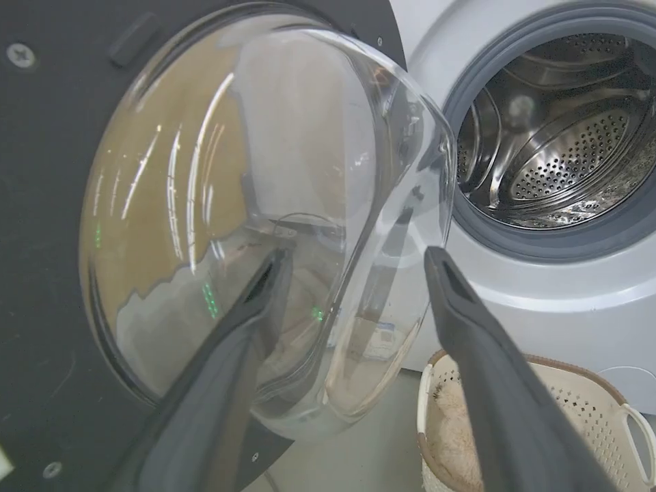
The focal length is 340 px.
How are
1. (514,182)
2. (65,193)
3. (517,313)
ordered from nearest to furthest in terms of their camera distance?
(65,193)
(517,313)
(514,182)

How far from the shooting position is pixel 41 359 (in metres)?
0.153

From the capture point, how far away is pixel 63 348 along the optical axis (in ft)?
0.524

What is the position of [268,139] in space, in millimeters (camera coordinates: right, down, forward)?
(-32, -57, 183)

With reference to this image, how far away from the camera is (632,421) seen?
1.422 ft

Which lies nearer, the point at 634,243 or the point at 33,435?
the point at 33,435

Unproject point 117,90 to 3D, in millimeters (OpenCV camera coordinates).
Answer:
(-92, -68, 152)

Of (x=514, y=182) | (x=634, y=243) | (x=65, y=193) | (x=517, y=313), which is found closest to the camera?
(x=65, y=193)

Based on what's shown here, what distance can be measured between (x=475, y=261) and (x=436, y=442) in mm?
277

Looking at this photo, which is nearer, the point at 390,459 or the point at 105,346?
the point at 105,346

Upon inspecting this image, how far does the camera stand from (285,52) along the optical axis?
180 mm

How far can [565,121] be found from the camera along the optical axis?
2.265ft

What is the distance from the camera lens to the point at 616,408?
0.450 metres

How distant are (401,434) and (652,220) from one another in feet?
1.751

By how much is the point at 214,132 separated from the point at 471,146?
758 millimetres

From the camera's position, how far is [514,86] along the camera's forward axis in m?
0.692

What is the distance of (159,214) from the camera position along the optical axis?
170 mm

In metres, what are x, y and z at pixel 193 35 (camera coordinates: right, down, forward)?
(-0.067, -0.105, 0.170)

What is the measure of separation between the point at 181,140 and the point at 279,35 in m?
0.077

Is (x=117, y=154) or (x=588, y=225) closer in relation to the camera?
(x=117, y=154)

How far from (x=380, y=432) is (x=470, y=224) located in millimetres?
414

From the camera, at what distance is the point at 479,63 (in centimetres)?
39.0

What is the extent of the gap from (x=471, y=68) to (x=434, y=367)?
1.495 ft
